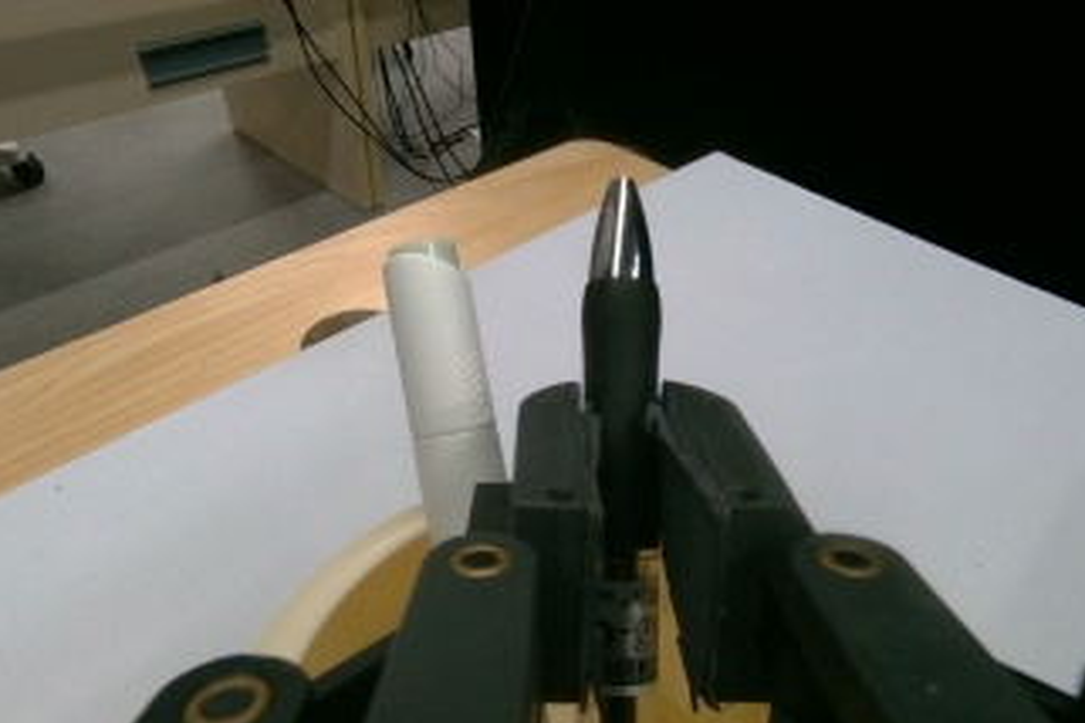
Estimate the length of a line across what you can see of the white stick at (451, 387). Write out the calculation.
Real span ≈ 1.2 cm
Edges: (403, 397), (489, 380)
Span in the image = √((489 - 403)² + (397 - 380)²) = 88 px
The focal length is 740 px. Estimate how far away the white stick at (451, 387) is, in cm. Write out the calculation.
Depth = focal length × real span / span in the image = 740 × 1.2 / 88 = 10.1 cm
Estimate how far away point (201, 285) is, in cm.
140.8
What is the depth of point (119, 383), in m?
0.308
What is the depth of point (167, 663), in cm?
19.8
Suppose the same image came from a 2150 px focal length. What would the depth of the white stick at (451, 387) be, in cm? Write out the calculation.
Depth = focal length × real span / span in the image = 2150 × 1.2 / 88 = 29.3 cm
